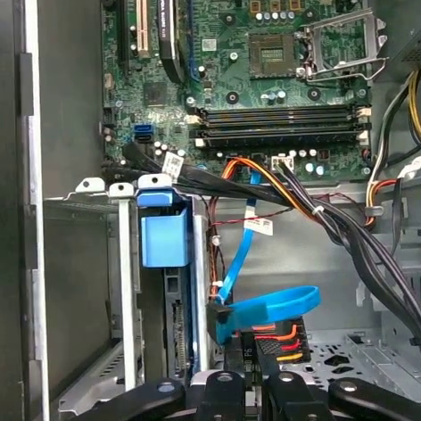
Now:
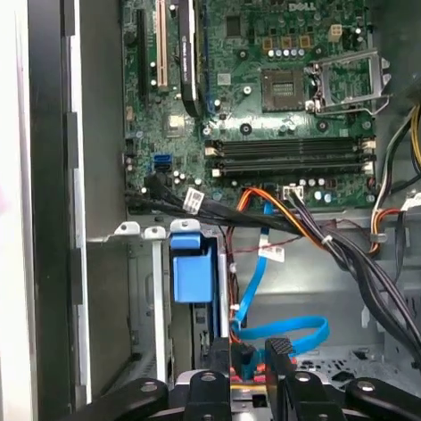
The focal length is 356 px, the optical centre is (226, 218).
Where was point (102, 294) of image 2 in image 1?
[73, 269]
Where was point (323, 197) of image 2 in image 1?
[315, 170]
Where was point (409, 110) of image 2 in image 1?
[407, 76]
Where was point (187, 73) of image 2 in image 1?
[166, 29]
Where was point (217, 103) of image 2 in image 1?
[201, 69]
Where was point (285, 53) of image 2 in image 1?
[274, 16]
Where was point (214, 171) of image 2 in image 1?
[198, 141]
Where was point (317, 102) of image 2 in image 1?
[308, 68]
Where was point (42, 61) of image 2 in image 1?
out of view
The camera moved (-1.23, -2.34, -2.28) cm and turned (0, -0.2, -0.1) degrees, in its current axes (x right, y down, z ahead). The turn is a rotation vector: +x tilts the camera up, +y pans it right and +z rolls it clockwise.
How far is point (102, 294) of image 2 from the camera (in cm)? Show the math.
In image 1: (73, 269)
Lens distortion: small
Corrected for the turn = (73, 269) rotated by (0, 0.2, 0.1) degrees = (74, 269)
Disparity in x = 74 - 102 = -28 px
Pixels from centre = 74 - 226 = -152 px
Depth = (focal length * move right - pixels from centre * move ahead) / disparity = (356 * (-1.23) - (-152) * (-2.28)) / (-28) = (-437.88 - 346.56) / (-28) = -784.44 / (-28) = 28.0 cm
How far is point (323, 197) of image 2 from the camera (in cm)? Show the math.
In image 1: (315, 170)
Lens distortion: small
Corrected for the turn = (315, 170) rotated by (0, 0.2, 0.1) degrees = (316, 170)
Disparity in y = 170 - 197 = -27 px
Pixels from centre = 170 - 218 = -48 px
Depth = (focal length * move down - pixels from centre * move ahead) / disparity = (356 * (-2.34) - (-48) * (-2.28)) / (-27) = (-833.04 - 109.44) / (-27) = -942.48 / (-27) = 34.9 cm
